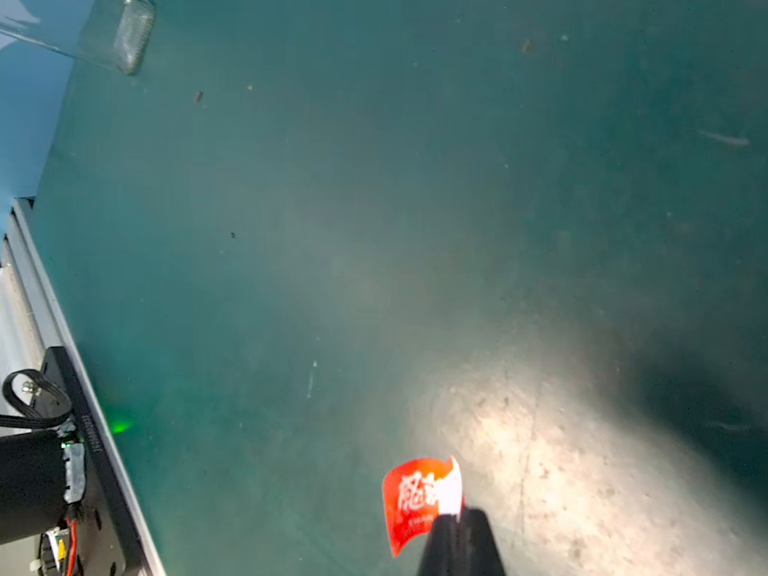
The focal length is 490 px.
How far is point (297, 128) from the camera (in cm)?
24.0
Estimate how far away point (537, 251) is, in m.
0.160
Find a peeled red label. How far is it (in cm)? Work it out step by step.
Location: (410, 502)
Edges: (384, 511), (462, 498)
Apparent size = √((462 - 384)² + (511 - 498)²) = 79 px
Actual size ≈ 2.0 cm
Distance from the camera = focal length × actual size / apparent size = 490 × 2.0 / 79 = 12.4 cm
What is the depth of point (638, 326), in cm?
14.0
